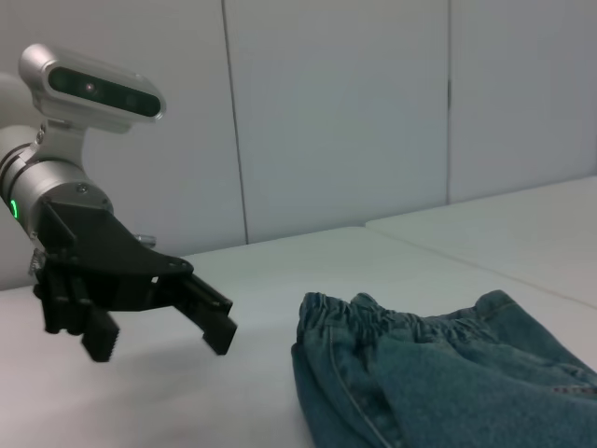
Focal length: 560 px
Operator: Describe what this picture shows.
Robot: A robot arm with a black gripper and a silver camera mounted on it hangs over a white table, with a crumpled piece of blue denim clothing lying nearby and white panels behind.
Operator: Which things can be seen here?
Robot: A robot arm with a black gripper, a silver camera, a blue denim garment, a white table and white wall panels.
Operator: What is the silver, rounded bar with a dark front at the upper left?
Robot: It looks like a camera mounted on the robot arm.
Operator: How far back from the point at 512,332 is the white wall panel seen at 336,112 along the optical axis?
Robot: With the point at 512,332 set to zero depth, the white wall panel seen at 336,112 sits at 38.1 cm.
